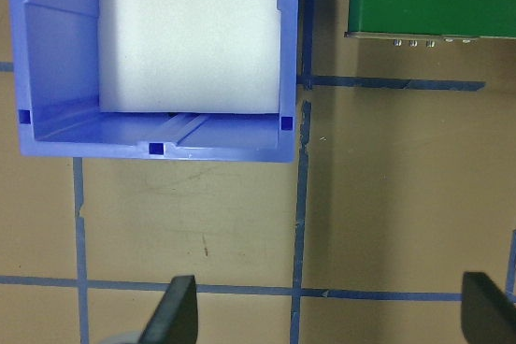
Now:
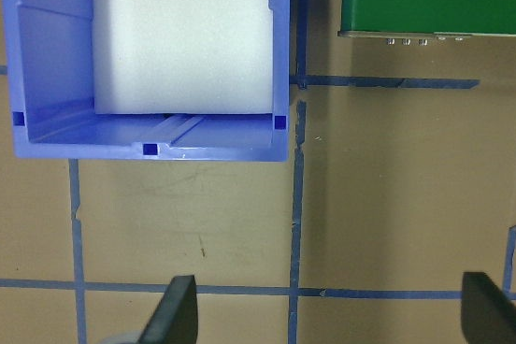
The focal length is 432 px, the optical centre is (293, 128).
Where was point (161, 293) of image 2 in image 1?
[162, 292]
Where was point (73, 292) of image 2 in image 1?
[75, 290]
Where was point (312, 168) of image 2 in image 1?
[316, 169]
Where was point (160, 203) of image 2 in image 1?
[163, 202]
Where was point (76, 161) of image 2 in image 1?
[80, 159]
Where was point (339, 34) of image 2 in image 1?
[346, 34]
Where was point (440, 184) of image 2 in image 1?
[445, 186]
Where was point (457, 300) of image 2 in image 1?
[458, 302]
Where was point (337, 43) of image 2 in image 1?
[344, 44]
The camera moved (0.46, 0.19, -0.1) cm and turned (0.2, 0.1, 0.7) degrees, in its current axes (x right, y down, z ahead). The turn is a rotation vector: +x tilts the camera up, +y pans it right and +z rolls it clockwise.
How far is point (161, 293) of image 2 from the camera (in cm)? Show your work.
Same point in image 1: (162, 292)
Lens distortion: small
Without the rotation = (162, 292) rotated by (-0.2, -0.1, -0.7) degrees = (163, 295)
Parallax in x = 163 − 161 = 2 px, too small to triangulate
Depth by eye ≈ 49.2 cm
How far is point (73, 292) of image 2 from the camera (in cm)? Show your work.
Same point in image 1: (75, 290)
Lens distortion: small
Without the rotation = (75, 290) rotated by (-0.2, -0.1, -0.7) degrees = (76, 295)
Parallax in x = 76 − 73 = 3 px, too small to triangulate
Depth by eye ≈ 49.3 cm
